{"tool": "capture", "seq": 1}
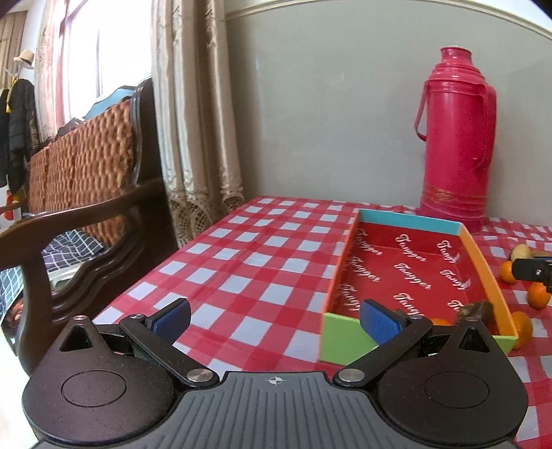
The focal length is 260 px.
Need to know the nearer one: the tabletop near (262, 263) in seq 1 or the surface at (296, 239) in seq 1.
tabletop near (262, 263) in seq 1
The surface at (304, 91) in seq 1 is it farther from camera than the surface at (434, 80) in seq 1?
Yes.
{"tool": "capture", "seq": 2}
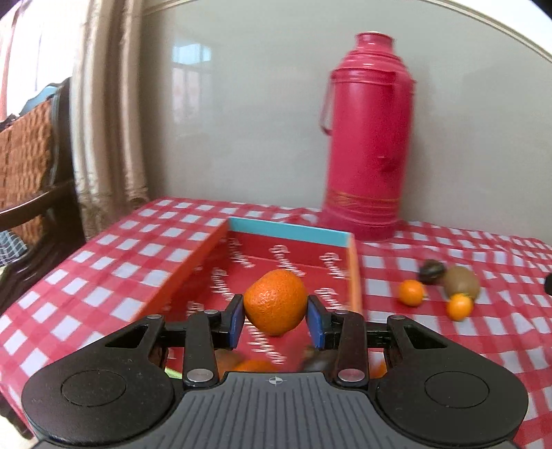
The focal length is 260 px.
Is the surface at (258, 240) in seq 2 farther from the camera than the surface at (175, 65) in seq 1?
No.
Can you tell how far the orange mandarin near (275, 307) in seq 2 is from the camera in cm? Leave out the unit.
12.7
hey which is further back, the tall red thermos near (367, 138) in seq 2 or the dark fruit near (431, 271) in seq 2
tall red thermos
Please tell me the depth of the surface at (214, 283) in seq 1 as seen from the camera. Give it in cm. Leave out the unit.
32.0
